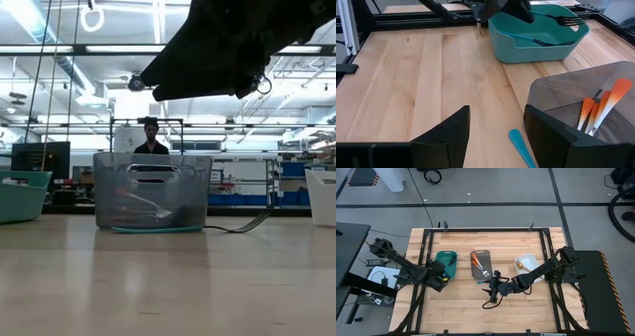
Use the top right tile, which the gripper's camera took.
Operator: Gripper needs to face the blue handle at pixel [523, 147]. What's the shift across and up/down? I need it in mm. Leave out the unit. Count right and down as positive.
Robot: (47, 110)
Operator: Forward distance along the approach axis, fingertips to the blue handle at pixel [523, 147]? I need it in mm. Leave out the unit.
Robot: 81
